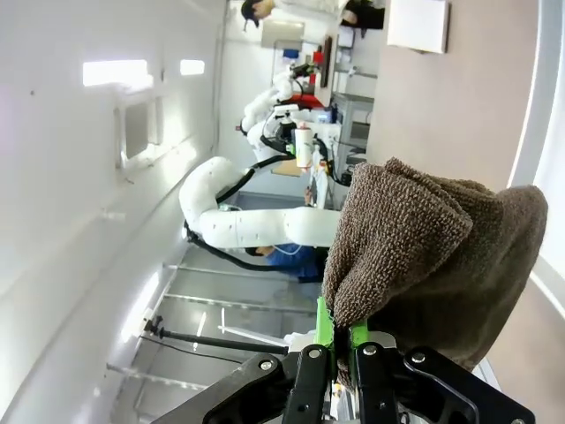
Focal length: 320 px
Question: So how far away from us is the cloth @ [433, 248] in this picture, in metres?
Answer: ~0.101 m.

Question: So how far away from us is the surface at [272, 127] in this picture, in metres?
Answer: ~1.042 m.

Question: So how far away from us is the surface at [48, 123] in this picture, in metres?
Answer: ~1.582 m.

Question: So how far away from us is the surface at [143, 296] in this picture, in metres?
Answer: ~3.274 m.

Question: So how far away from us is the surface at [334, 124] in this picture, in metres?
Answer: ~2.261 m.

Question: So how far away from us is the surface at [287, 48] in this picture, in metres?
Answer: ~5.385 m.

